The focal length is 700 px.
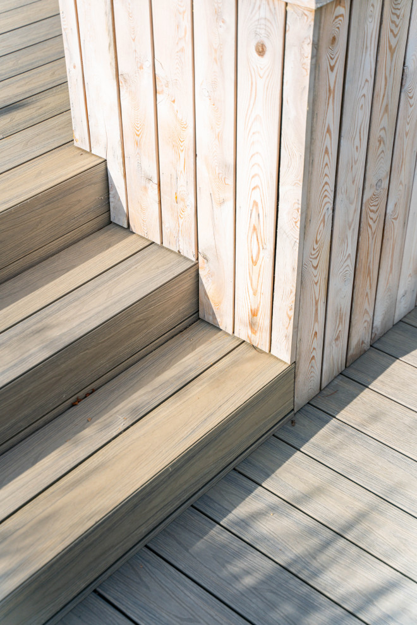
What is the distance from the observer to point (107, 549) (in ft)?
5.71

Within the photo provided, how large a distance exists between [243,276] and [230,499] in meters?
0.64

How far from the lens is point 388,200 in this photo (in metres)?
2.18

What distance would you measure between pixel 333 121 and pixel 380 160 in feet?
1.16

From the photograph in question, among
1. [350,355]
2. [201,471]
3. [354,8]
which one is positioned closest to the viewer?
[354,8]

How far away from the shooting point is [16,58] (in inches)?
112

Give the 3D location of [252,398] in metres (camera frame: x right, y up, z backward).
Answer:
(0.13, -0.25, -2.00)

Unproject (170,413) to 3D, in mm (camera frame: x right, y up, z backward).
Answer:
(-105, -282, -1946)

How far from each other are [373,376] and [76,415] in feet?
3.32

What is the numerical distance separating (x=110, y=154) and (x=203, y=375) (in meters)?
0.77

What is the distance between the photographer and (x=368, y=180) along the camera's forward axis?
202 centimetres

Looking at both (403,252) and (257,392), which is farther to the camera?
(403,252)

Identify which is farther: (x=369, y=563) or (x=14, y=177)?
(x=14, y=177)

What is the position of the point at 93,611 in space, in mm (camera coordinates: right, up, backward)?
(-283, -738, -1720)

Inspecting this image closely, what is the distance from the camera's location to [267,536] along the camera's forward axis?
1.88 m

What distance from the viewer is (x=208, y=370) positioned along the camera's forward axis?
2.08 metres

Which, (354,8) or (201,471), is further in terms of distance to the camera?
(201,471)

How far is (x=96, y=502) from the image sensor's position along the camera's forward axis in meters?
1.71

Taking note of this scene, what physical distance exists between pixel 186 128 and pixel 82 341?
65 centimetres

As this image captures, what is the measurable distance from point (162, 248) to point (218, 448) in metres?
0.68

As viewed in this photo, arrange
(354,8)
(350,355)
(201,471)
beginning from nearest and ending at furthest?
(354,8) → (201,471) → (350,355)

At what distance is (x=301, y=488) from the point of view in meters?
2.00

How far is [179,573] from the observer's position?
1.79 meters
